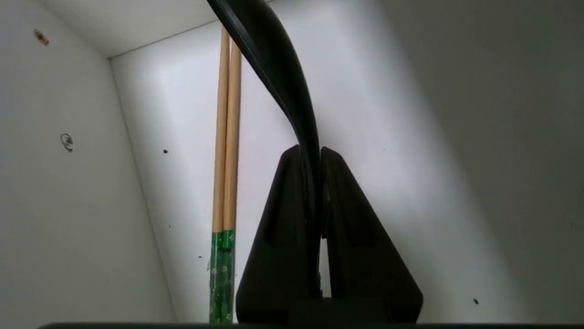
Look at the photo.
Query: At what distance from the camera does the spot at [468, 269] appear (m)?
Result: Approximately 0.182 m.
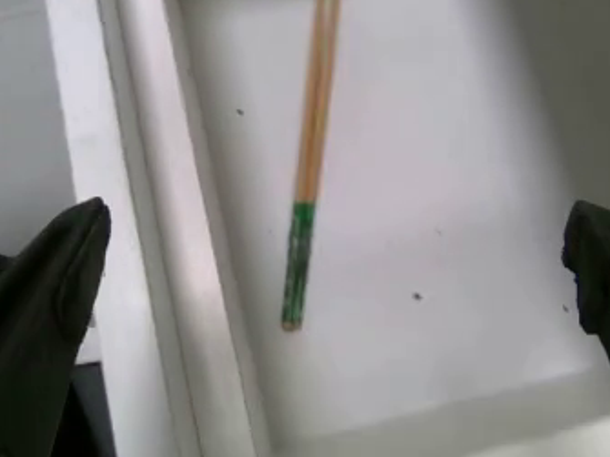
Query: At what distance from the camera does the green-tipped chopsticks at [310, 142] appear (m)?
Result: Approximately 0.367 m.
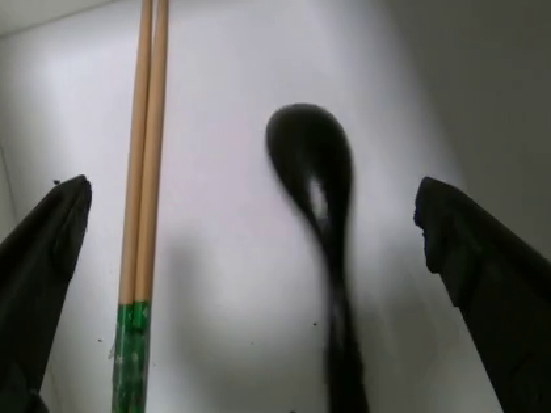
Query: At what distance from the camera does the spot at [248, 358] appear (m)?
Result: Approximately 0.192 m.
